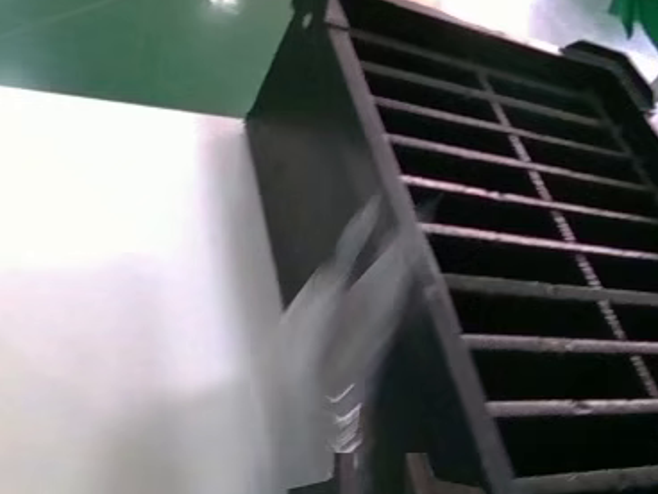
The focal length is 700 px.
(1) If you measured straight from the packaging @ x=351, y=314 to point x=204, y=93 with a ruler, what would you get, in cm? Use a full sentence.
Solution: The vector from the packaging @ x=351, y=314 to point x=204, y=93 has a length of 154.6cm.
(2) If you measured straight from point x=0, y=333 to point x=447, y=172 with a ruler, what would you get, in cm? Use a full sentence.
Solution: The vector from point x=0, y=333 to point x=447, y=172 has a length of 29.4cm.
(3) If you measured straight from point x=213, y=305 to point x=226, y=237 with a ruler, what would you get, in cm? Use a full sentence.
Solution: The vector from point x=213, y=305 to point x=226, y=237 has a length of 6.1cm.
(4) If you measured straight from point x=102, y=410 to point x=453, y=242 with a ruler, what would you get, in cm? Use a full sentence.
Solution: The vector from point x=102, y=410 to point x=453, y=242 has a length of 21.9cm.
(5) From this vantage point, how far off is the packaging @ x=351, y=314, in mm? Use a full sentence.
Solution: The packaging @ x=351, y=314 appears at a camera distance of 374mm.
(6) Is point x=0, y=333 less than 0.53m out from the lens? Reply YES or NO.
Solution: YES
